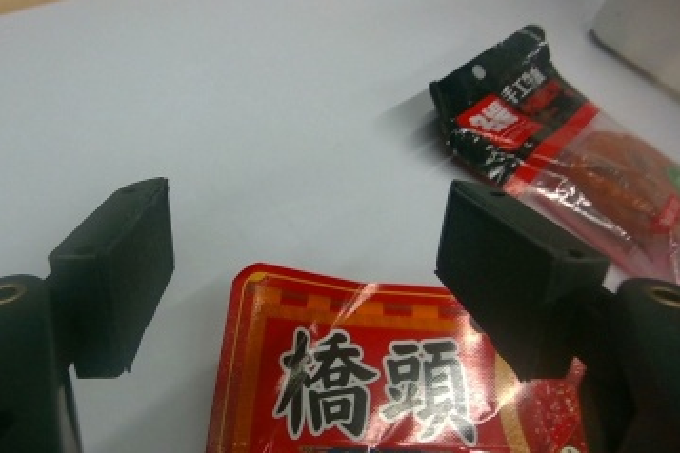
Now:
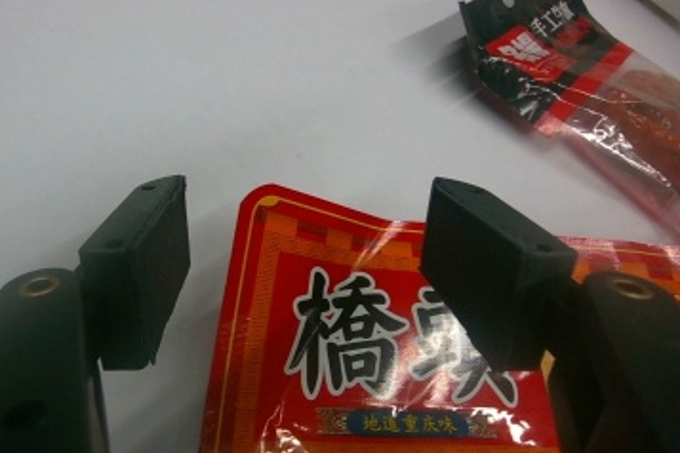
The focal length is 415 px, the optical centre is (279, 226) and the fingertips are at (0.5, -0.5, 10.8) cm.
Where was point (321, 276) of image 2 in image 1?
[303, 334]
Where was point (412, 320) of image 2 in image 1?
[382, 370]
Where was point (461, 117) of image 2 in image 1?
[438, 180]
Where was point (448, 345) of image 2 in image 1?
[414, 392]
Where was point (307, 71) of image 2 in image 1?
[298, 147]
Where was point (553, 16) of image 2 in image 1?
[523, 82]
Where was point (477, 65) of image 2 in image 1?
[448, 137]
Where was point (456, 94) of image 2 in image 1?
[433, 160]
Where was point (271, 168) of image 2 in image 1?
[263, 235]
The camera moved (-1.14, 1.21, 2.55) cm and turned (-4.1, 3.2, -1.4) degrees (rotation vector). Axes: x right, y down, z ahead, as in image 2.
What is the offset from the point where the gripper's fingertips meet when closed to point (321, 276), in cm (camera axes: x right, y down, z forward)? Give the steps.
Match in image 1: (303, 334)
Lens distortion: small
Corrected for the turn = (303, 334) rotated by (4.1, -3.2, 1.4) degrees = (277, 303)
Shift in x = 277 − 321 = -44 px
Pixels from centre = 277 − 279 = -2 px
Depth = (focal length × move right − pixels from centre × move ahead) / shift = (415 × (-1.14) − (-2) × 2.55) / (-44) = (-473.1 − (-5.1)) / (-44) = -468 / (-44) = 10.6 cm
Right of the camera = (x − centre x) × depth / focal length = (321 − 279) × 10.6 / 415 = 1.1 cm
Down from the camera = (y − centre y) × depth / focal length = (276 − 226) × 10.6 / 415 = 1.3 cm
From the fingertips = (right, down, depth) − fingertips = (1.1, 1.3, 10.6) − (0.5, -0.5, 10.8) = (0.6, 1.8, -0.2) cm
If I closed now, would that point be between the fingertips? maybe
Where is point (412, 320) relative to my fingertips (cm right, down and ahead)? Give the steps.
Match in image 1: (382, 370)
Lens distortion: small
Corrected for the turn = (382, 370) rotated by (4.1, -3.2, 1.4) degrees = (353, 338)
Shift in x = 353 − 412 = -59 px
Pixels from centre = 353 − 279 = 74 px
Depth = (focal length × move right − pixels from centre × move ahead) / shift = (415 × (-1.14) − 74 × 2.55) / (-59) = (-473.1 − 188.7) / (-59) = -661.8 / (-59) = 11.2 cm
Right of the camera = (x − centre x) × depth / focal length = (412 − 279) × 11.2 / 415 = 3.6 cm
Down from the camera = (y − centre y) × depth / focal length = (320 − 226) × 11.2 / 415 = 2.5 cm
From the fingertips = (right, down, depth) − fingertips = (3.6, 2.5, 11.2) − (0.5, -0.5, 10.8) = (3.1, 3.0, 0.4) cm
If I closed now, would that point be between the fingertips? no
